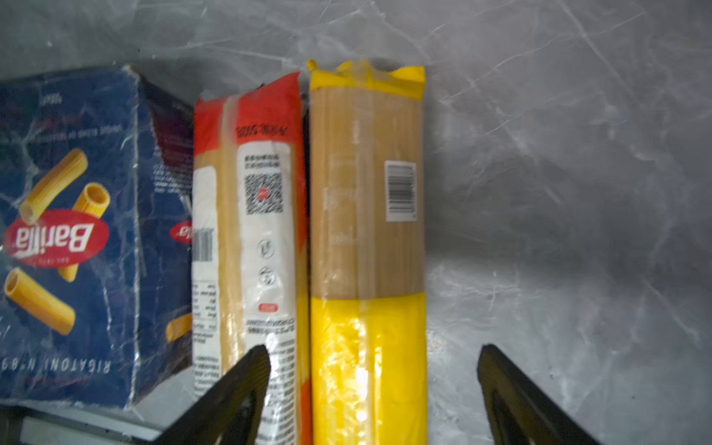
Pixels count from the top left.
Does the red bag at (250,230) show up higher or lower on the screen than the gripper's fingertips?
higher

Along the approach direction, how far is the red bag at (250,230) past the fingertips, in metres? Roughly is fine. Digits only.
0.07

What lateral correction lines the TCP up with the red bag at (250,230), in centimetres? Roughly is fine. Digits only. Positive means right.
-7

